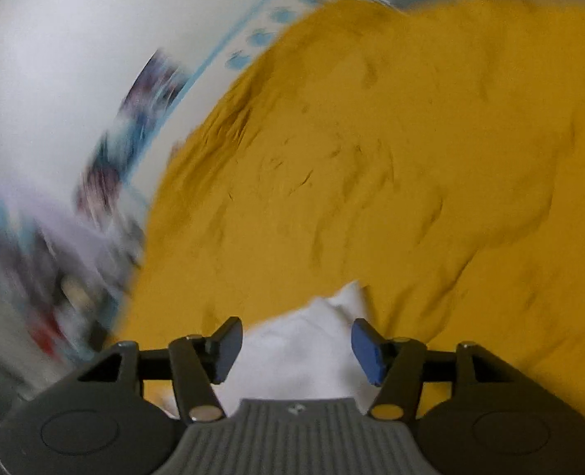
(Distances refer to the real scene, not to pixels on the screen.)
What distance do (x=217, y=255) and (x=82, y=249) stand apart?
1957 millimetres

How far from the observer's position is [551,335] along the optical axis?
0.112 meters

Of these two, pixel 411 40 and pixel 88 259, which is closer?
pixel 411 40

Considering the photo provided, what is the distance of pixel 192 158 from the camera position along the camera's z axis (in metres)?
1.474

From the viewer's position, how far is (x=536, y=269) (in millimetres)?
139

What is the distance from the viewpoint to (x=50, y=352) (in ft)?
6.938

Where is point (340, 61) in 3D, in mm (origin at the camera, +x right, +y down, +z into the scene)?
(152, -578, 886)

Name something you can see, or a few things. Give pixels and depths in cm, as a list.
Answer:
- yellow cloth (384, 159): 35.1 cm

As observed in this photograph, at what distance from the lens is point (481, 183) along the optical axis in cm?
20.9

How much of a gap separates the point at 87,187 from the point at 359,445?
2515 mm

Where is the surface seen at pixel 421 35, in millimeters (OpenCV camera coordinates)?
(260, -418, 494)

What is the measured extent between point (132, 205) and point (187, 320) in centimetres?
178.3

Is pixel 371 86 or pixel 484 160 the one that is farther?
pixel 371 86

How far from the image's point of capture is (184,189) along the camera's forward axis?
1.447m

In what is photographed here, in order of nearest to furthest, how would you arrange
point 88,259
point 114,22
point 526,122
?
1. point 526,122
2. point 114,22
3. point 88,259

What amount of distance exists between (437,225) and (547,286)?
0.111 metres

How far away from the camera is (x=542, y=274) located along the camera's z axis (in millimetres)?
133

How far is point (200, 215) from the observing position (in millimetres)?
1150
